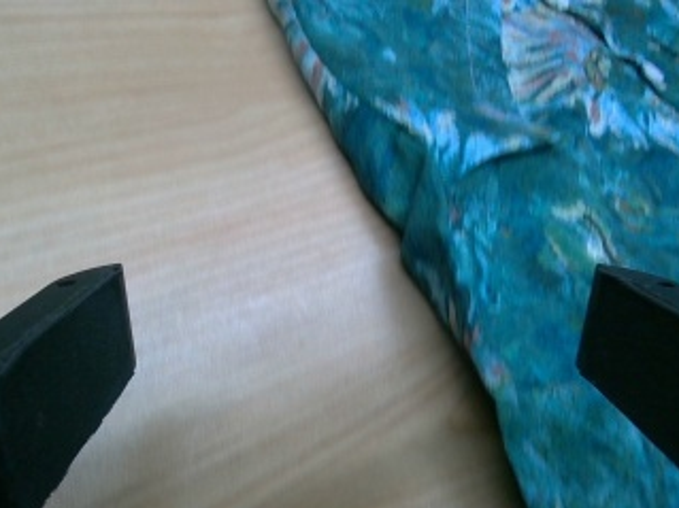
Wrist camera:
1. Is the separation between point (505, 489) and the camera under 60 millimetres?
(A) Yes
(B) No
B
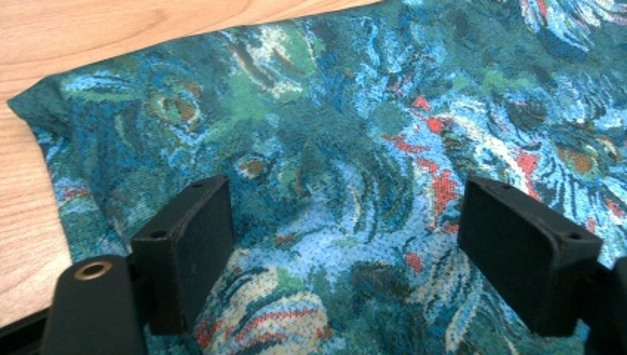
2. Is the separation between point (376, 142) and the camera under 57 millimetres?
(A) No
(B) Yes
A
